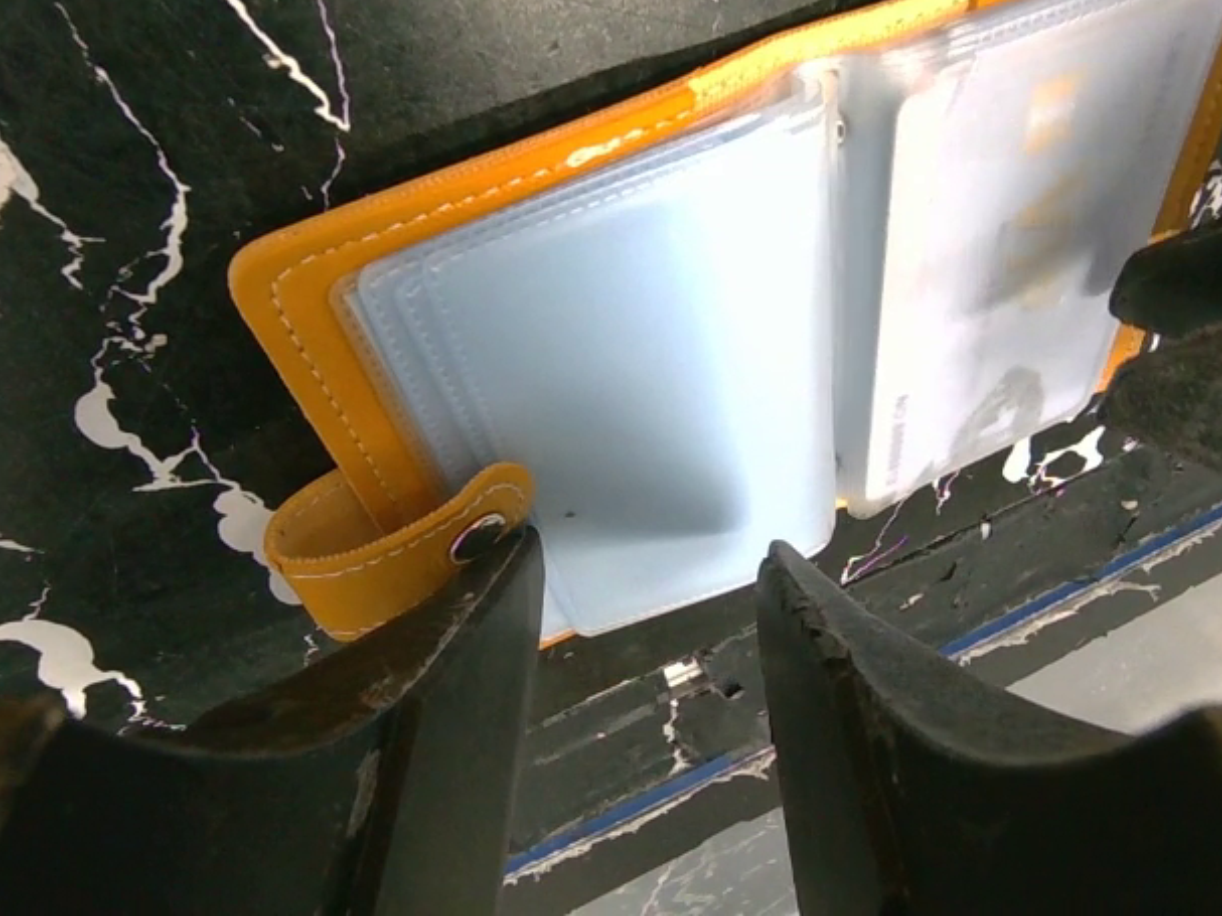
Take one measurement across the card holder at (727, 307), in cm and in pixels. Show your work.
Physical size: about 16.0 cm
Edge pixels: (304, 489), (1216, 129)
Size in the image = sqrt((1216 - 304)^2 + (489 - 129)^2) = 980 px
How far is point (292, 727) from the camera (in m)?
0.067
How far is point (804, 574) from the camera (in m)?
0.118
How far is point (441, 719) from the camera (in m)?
0.083
